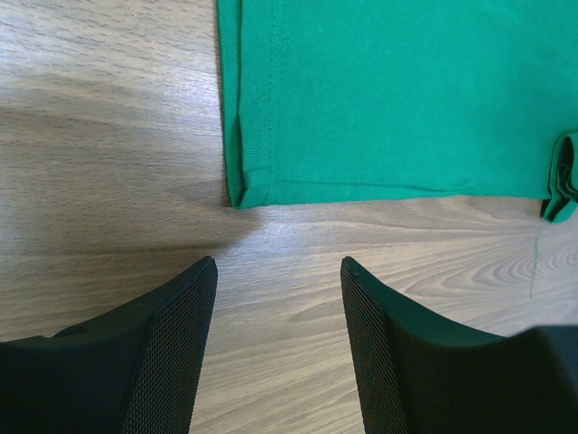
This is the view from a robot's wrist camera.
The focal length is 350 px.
Query: Compute the depth of the point at (119, 275) in camera coordinates.
Result: 13.9cm
Query: Is the point at (335, 241) more remote from the camera than the point at (410, 382)?
Result: yes
Query: Camera distance of the point at (477, 303)?
Result: 32.7cm
Query: The point at (451, 218) is further than the point at (320, 246) by how much?
Result: 6.8cm
